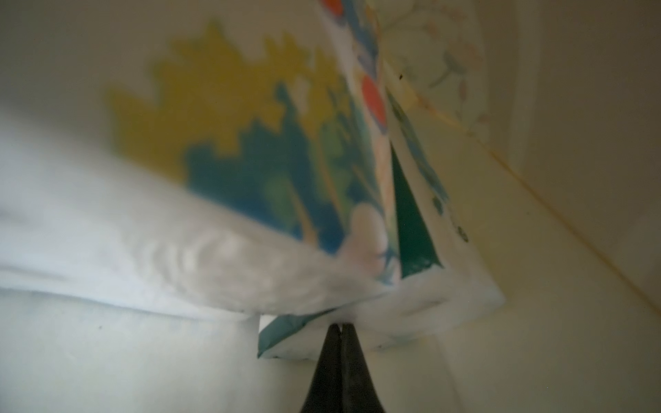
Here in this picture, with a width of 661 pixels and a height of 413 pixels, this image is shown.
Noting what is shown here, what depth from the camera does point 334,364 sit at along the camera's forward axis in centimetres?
7.2

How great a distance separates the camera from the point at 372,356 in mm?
131

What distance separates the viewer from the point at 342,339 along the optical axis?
84 millimetres

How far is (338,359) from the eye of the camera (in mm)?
74

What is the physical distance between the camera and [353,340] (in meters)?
0.082

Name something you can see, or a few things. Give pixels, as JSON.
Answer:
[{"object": "inner pack", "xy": [429, 300]}]
